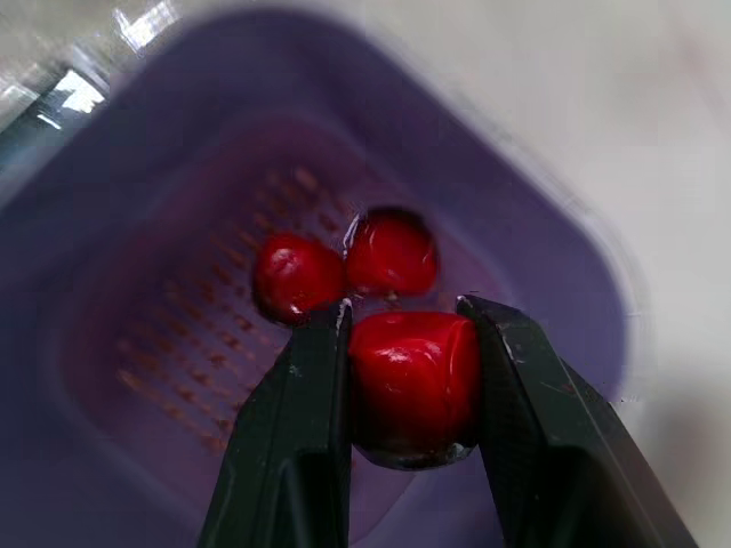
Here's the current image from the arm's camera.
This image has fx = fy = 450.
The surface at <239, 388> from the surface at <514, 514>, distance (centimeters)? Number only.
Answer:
11.3
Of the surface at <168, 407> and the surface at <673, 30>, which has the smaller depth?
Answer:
surface at <168, 407>
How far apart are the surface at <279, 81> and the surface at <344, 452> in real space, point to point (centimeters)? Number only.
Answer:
10.4
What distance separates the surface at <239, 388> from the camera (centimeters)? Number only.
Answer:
15.7
